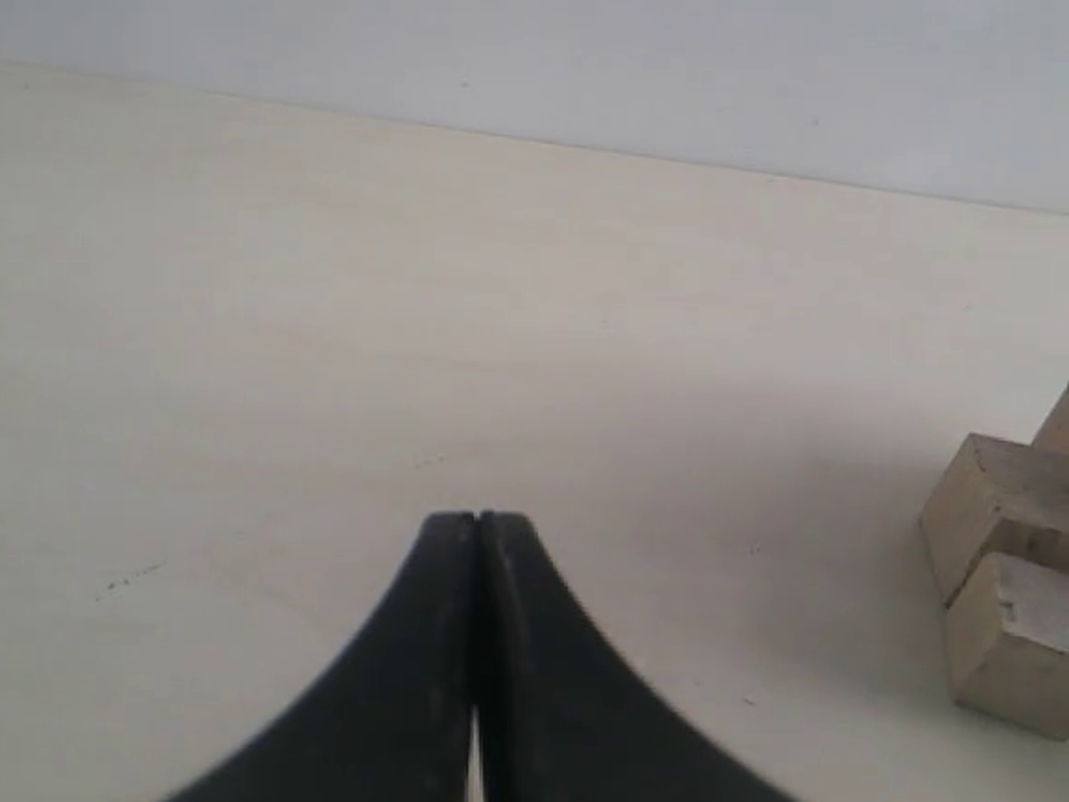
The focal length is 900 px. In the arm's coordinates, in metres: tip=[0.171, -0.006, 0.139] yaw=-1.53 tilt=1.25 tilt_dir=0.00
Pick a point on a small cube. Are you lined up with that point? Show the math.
Small cube: pixel (1009, 618)
Going straight down, the gripper lands: below the picture
Gap right in the picture ≈ 0.190 m
Gap up in the picture ≈ 0.102 m
Picture right, in the arm's axes = (cos(yaw), sin(yaw)) = (cos(-1.53), sin(-1.53)) = (0.041, -0.999)
Picture up, in the arm's axes = (-sin(yaw), cos(yaw)) = (0.999, 0.041)
Move = gap right * picture right + gap up * picture up = 0.190 * (0.041, -0.999) + 0.102 * (0.999, 0.041) = (0.110, -0.186) m
Target = tip + move = (0.171, -0.006) + (0.110, -0.186) = (0.281, -0.192) m
Distance to move = sqrt(0.110^2 + (-0.186)^2) = 0.216 m
Lined up (within 0.02 m)? 0.216 >= 0.02, so no
